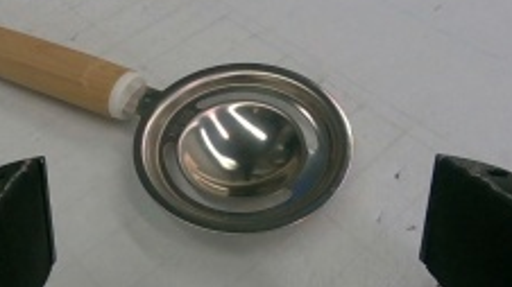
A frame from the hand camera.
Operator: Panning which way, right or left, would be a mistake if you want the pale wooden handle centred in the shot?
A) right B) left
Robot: A
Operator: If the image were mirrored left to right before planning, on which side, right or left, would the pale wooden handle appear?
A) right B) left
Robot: A
